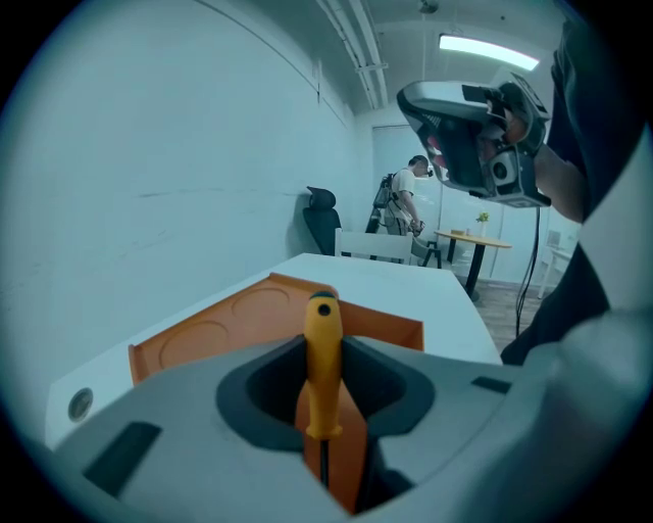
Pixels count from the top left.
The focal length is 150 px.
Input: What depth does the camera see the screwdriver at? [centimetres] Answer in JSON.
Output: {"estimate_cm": 9.1}
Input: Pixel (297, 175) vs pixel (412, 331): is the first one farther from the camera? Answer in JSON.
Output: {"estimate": true}
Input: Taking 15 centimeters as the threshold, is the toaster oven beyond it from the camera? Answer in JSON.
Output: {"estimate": null}
